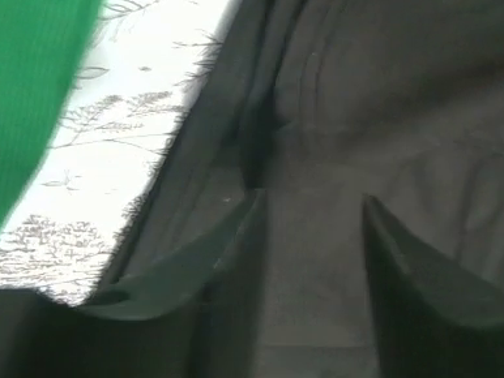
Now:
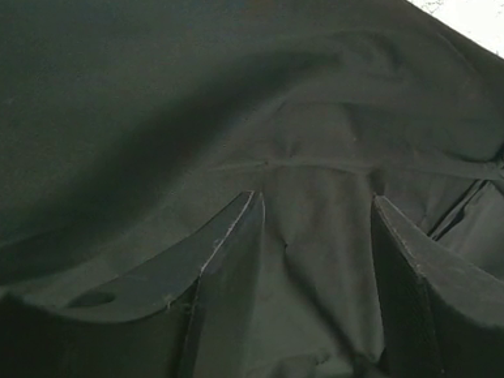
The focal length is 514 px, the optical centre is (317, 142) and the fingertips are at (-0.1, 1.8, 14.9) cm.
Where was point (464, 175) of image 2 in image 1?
out of view
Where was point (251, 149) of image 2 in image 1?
[498, 124]
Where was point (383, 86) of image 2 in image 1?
out of view
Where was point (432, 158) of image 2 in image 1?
out of view
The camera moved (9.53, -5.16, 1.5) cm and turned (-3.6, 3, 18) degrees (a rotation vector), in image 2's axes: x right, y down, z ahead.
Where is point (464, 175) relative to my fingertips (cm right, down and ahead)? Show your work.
In image 1: out of view, so can't triangulate
Depth ≈ 36.5 cm
Right of the camera = (x − centre x) × depth ÷ focal length = (464 − 317) × 36.5 ÷ 514 = 10.4 cm
Down from the camera = (y − centre y) × depth ÷ focal length = (175 − 142) × 36.5 ÷ 514 = 2.3 cm
From the fingertips = (right, down, depth) − fingertips = (10.4, 2.3, 36.5) − (-0.1, 1.8, 14.9) = (10.5, 0.5, 21.6) cm
Between the fingers? no
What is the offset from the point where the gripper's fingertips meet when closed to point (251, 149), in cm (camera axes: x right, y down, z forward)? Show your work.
In image 1: (498, 124)
Lens distortion: small
With the camera's turn undone = (498, 124) rotated by (3.6, -3, -18) degrees = (451, 42)
Parallax in x = 451 − 251 = 200 px
Pixels from centre = 451 − 317 = 134 px
Depth = (focal length × move right − pixels from centre × move ahead) ÷ parallax = (514 × 9.53 − 134 × 1.5) ÷ 200 = (4898.42 − 201) ÷ 200 = 4697.42 ÷ 200 = 23.5 cm
Right of the camera = (x − centre x) × depth ÷ focal length = (251 − 317) × 23.5 ÷ 514 = -3.0 cm
Down from the camera = (y − centre y) × depth ÷ focal length = (149 − 142) × 23.5 ÷ 514 = 0.3 cm
From the fingertips = (right, down, depth) − fingertips = (-3.0, 0.3, 23.5) − (-0.1, 1.8, 14.9) = (-2.9, -1.5, 8.6) cm
Between the fingers? no
